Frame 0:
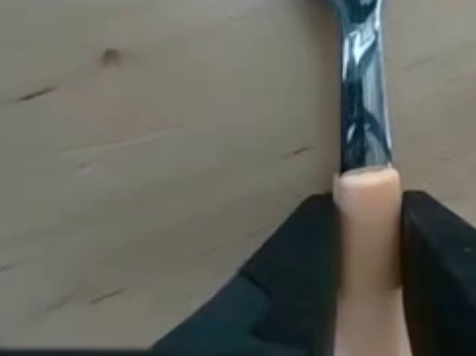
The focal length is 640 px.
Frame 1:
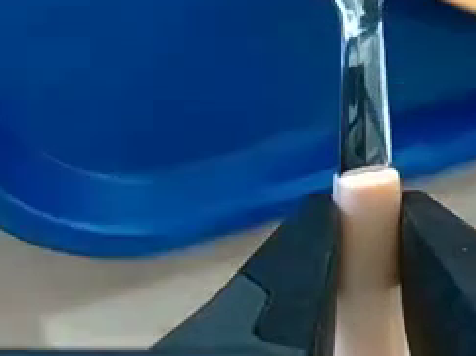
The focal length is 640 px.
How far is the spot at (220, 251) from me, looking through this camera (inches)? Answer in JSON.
{"result_in": 9.1}
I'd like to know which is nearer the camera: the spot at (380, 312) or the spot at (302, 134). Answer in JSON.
{"result": "spot at (380, 312)"}
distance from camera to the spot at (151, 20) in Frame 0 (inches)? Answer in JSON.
{"result_in": 3.0}
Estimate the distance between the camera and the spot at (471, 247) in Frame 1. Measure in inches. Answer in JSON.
{"result_in": 3.2}
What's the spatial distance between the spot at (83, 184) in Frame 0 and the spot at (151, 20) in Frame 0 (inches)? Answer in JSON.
{"result_in": 0.9}
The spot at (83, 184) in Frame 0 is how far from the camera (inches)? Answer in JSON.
{"result_in": 3.2}
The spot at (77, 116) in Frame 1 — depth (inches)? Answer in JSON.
{"result_in": 8.6}
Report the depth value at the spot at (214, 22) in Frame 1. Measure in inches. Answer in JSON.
{"result_in": 8.6}
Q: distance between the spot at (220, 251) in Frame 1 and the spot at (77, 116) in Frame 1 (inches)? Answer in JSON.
{"result_in": 2.7}
